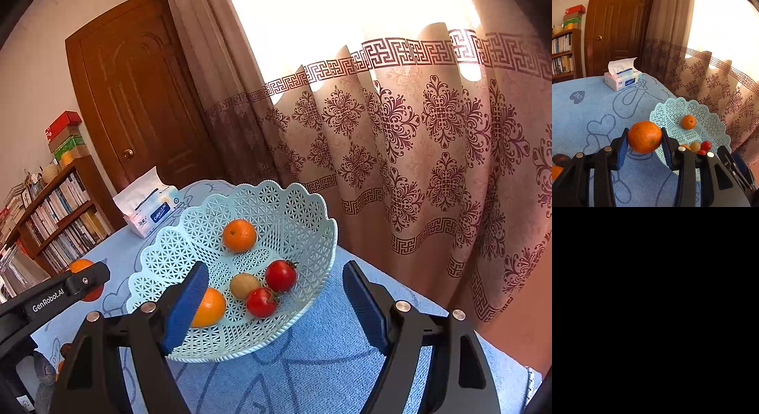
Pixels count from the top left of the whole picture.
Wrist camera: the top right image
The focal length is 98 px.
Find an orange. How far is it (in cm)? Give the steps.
Position in the image: (644, 137)
Edges: (629, 143), (661, 130)
Size in the image = √((661 − 629)² + (143 − 130)²) = 35 px
Actual size ≈ 3.6 cm
Distance from the camera = focal length × actual size ÷ size in the image = 98 × 3.6 ÷ 35 = 10.1 cm
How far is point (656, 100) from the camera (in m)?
0.33
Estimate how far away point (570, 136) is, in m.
0.18
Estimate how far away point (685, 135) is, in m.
0.23
